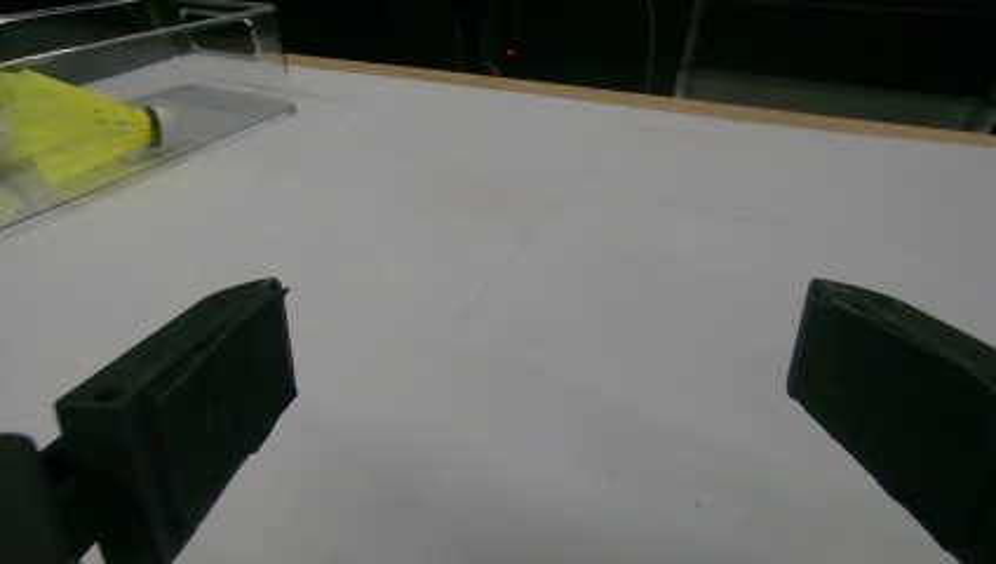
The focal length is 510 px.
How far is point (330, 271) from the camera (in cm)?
23.9
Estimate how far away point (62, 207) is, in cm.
28.8
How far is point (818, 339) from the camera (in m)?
0.083
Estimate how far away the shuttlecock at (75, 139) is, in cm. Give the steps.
Physical size ≈ 5.1 cm
Edges: (64, 180), (90, 92)
Size in the image = √((90 − 64)² + (180 − 92)²) = 92 px
Depth = focal length × physical size ÷ size in the image = 510 × 5.1 ÷ 92 = 28.3 cm
